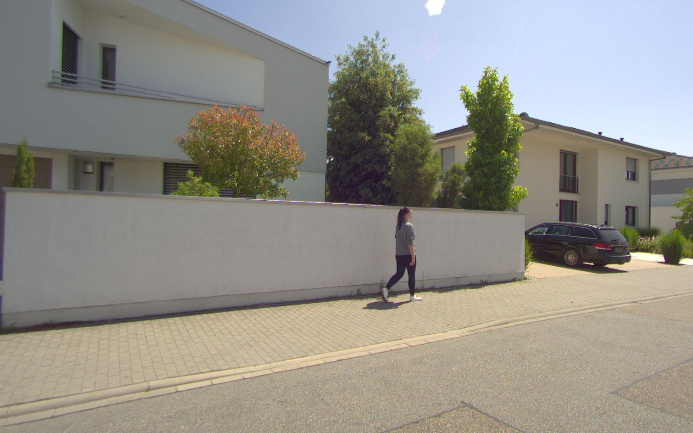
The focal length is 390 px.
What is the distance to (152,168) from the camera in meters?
10.6

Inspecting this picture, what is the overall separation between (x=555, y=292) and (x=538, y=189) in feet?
45.1

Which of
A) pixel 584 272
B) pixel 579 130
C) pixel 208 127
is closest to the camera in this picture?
pixel 208 127

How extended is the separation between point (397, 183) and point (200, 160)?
430 cm

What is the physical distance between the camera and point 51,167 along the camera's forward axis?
938 cm

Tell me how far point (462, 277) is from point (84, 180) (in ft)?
32.4

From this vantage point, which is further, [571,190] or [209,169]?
[571,190]

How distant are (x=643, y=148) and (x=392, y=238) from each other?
77.0ft

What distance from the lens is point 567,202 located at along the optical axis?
2249 cm

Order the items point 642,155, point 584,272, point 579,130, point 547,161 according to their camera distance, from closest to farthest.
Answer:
point 584,272 < point 579,130 < point 547,161 < point 642,155

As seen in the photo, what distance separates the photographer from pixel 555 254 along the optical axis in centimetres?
1410

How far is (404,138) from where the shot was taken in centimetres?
897

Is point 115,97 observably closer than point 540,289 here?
No

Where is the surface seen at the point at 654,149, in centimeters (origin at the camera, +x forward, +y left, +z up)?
(2337, -1883, 393)

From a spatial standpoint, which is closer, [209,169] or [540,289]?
[209,169]

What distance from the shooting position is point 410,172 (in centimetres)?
883

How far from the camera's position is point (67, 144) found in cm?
888

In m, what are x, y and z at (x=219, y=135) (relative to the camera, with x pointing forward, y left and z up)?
(8.87, 2.86, 1.75)

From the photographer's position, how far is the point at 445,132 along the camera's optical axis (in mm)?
20541

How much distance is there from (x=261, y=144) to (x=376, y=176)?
5179 mm

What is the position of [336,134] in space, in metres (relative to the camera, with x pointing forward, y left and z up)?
(12.39, 0.31, 2.51)

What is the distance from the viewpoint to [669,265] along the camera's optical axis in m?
14.3

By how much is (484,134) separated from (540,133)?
34.1ft
